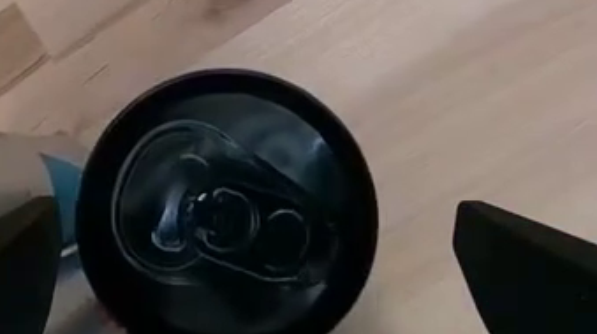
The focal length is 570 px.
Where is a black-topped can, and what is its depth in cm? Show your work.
Location: (226, 213)
Endpoints: (120, 113), (333, 325)
Apparent size = √((333 - 120)² + (325 - 113)²) = 301 px
True size ≈ 5.4 cm
Distance = focal length · true size / apparent size = 570 · 5.4 / 301 = 10.2 cm
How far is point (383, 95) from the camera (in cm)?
25.6
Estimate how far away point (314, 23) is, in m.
0.260
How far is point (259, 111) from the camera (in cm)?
10.5
